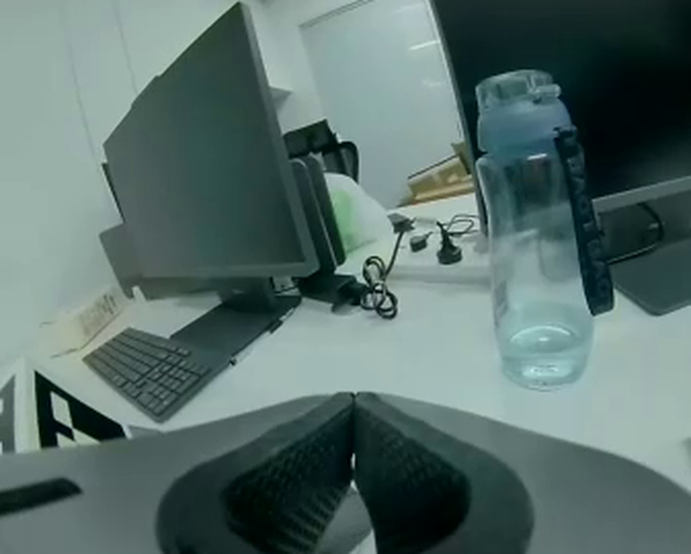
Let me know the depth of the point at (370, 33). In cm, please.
approximately 224.6 cm
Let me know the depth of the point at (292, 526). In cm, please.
approximately 7.8 cm
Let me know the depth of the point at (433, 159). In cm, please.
approximately 253.0 cm
